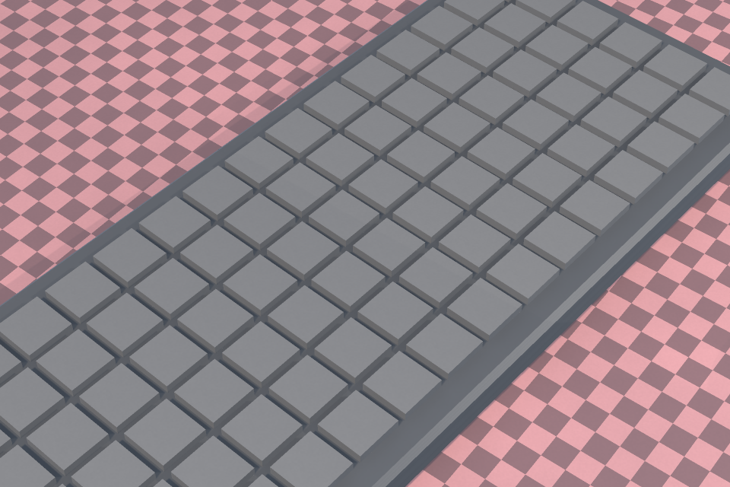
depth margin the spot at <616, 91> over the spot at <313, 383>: 0.086 m.
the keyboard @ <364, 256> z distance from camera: 0.436 m.
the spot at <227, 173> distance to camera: 0.458 m.
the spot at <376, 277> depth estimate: 0.427 m.
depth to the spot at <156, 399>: 0.398 m.
